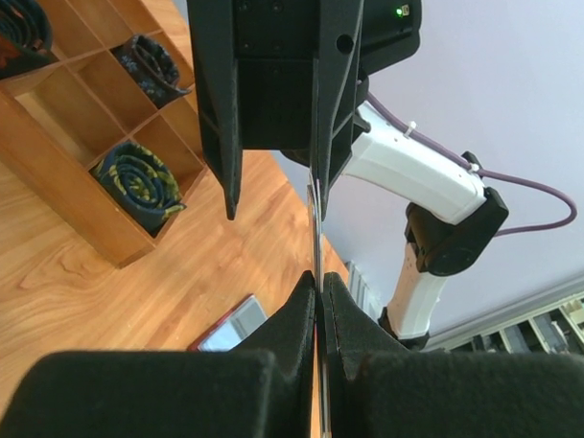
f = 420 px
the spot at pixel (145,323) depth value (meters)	0.398
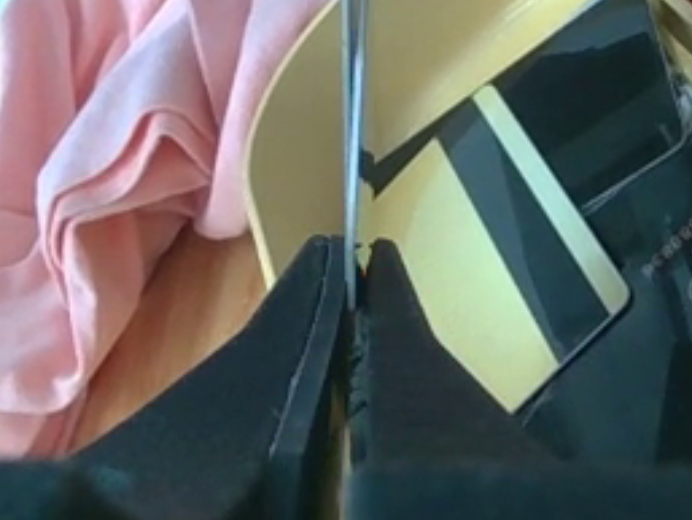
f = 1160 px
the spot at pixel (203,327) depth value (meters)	0.350
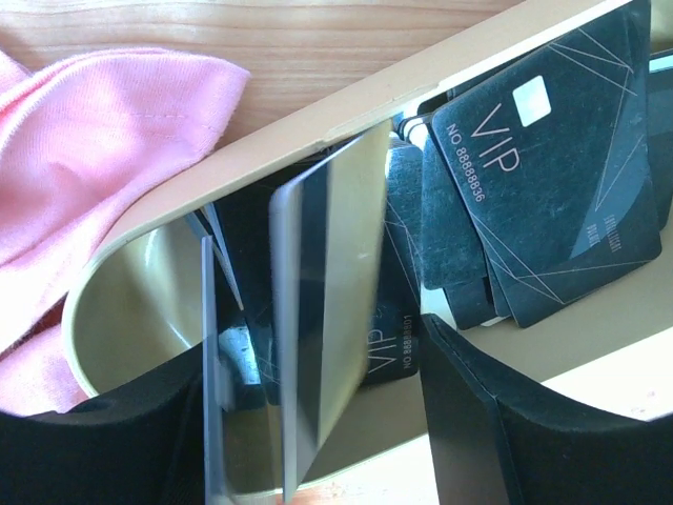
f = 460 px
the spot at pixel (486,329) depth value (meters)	0.159
